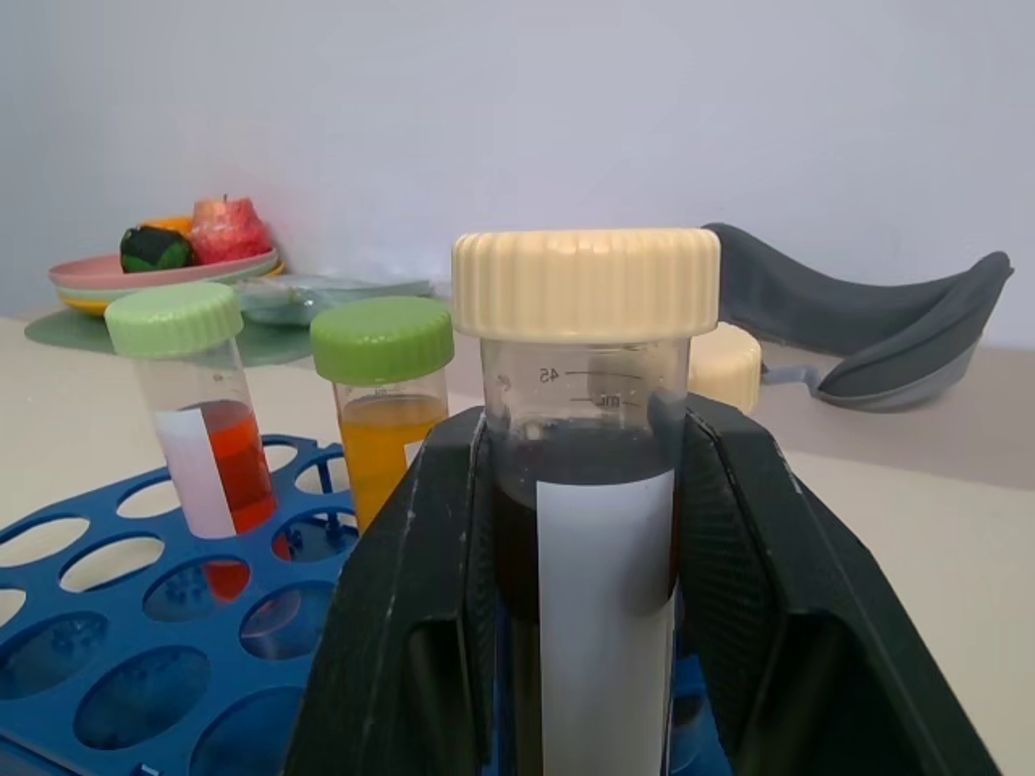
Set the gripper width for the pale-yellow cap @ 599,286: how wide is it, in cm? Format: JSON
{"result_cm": 1.2}
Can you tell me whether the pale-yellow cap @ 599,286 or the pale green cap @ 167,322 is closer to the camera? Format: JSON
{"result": "pale-yellow cap"}
